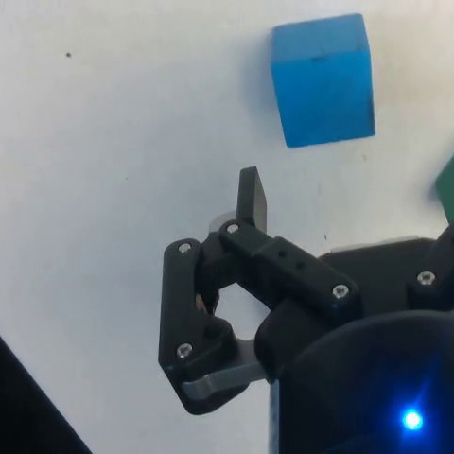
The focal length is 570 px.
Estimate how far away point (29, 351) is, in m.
0.507
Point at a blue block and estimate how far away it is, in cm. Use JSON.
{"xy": [320, 61], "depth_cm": 28.0}
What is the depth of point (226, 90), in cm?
34.7
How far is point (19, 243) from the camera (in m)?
0.428
